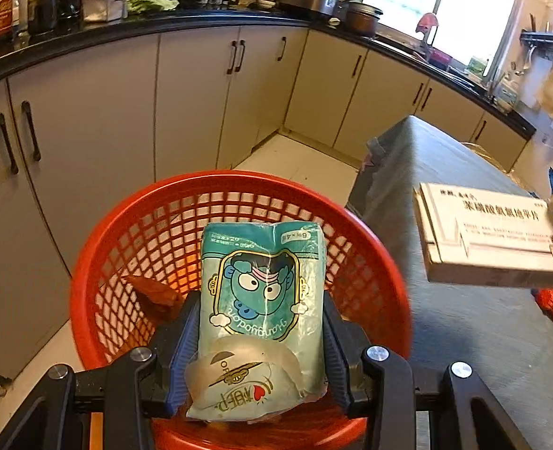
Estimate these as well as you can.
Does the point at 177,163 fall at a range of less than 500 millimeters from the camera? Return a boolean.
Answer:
False
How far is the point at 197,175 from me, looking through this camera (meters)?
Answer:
0.216 meters.
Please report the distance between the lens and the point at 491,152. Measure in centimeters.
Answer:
130.5 centimeters.
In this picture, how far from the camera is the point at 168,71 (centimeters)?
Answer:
65.7 centimeters.
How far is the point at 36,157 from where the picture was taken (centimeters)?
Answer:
40.1 centimeters.
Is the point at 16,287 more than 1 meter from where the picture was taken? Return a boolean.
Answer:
False
